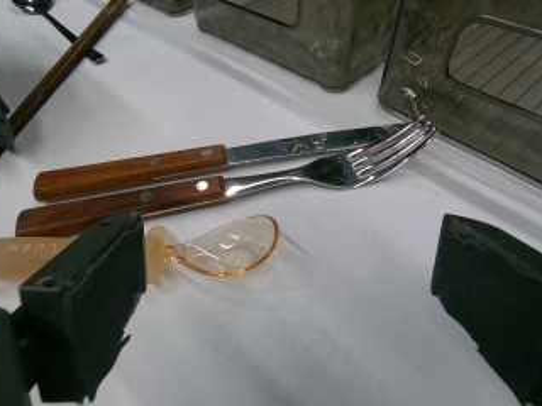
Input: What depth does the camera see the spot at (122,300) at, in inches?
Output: That's 3.1 inches.
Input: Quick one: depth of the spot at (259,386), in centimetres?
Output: The depth is 12.3 centimetres.
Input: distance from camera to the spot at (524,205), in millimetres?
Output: 171 millimetres.
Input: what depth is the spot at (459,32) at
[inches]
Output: 6.5 inches.
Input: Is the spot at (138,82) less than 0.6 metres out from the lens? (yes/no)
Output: Yes.
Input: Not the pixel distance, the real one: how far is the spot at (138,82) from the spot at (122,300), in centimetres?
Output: About 21.1 centimetres.
